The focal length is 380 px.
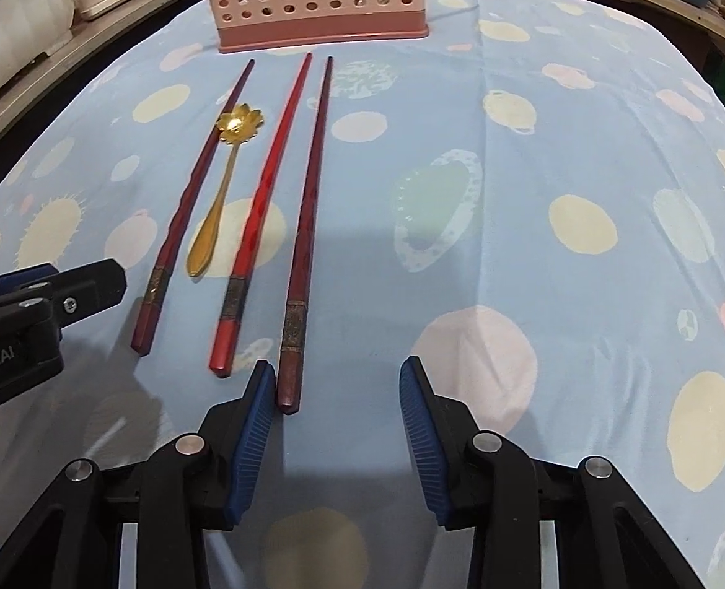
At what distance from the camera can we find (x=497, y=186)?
16.6 centimetres

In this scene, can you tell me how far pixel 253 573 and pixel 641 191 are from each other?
239 millimetres

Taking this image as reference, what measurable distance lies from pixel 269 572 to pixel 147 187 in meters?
0.204

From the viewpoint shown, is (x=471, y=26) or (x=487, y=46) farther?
(x=471, y=26)

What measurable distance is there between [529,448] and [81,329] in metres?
0.196

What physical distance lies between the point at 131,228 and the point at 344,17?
0.230 metres

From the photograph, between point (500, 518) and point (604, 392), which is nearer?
point (500, 518)

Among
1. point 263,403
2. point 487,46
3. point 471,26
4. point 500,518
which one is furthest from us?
point 471,26

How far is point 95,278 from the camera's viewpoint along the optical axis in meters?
0.119

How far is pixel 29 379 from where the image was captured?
0.070m

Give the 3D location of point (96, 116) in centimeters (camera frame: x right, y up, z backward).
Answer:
(-23.9, 15.9, -25.8)

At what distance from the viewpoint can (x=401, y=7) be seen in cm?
24.4

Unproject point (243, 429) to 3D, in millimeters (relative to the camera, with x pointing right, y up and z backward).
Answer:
(-28, -33, -85)

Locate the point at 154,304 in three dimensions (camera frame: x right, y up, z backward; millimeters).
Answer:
(-89, -5, -149)

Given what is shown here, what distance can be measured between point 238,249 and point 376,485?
11.0 centimetres

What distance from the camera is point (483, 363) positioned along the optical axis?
0.417ft

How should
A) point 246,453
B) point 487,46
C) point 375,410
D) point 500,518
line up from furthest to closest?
point 487,46 → point 375,410 → point 246,453 → point 500,518

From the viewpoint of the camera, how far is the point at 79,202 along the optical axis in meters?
0.198

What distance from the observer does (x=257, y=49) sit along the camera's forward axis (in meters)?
0.272

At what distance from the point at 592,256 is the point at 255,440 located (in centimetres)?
14.5

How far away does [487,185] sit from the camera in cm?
16.7

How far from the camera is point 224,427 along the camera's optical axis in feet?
0.279

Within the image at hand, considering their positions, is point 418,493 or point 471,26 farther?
point 471,26
